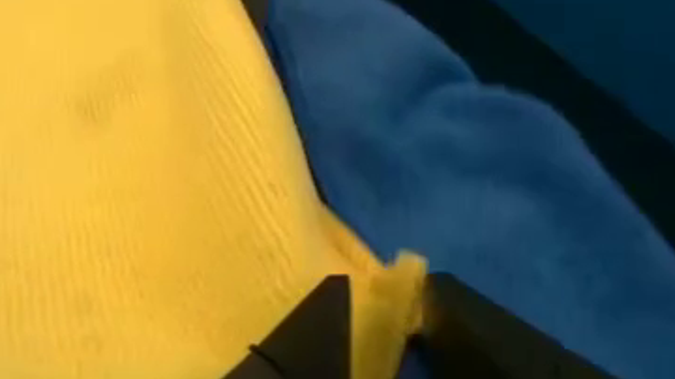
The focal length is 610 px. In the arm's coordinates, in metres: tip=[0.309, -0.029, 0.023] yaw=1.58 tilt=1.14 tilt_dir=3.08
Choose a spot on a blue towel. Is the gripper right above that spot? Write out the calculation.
Blue towel: pixel (531, 211)
Where the gripper would land: (376, 324)
Gap right in the picture: about 0.043 m
Gap up in the picture: about 0.042 m
Picture right, in the arm's axes = (cos(yaw), sin(yaw)) = (cos(1.58), sin(1.58)) = (-0.009, 1.000)
Picture up, in the arm's axes = (-sin(yaw), cos(yaw)) = (-1.000, -0.009)
Move = gap right * picture right + gap up * picture up = 0.043 * (-0.009, 1.000) + 0.042 * (-1.000, -0.009) = (-0.042, 0.043) m
Goal = tip + move = (0.309, -0.029) + (-0.042, 0.043) = (0.267, 0.014) m
Length of the move = sqrt((-0.042)^2 + 0.043^2) = 0.060 m
Lined up (within 0.02 m)? 0.060 >= 0.02, so no
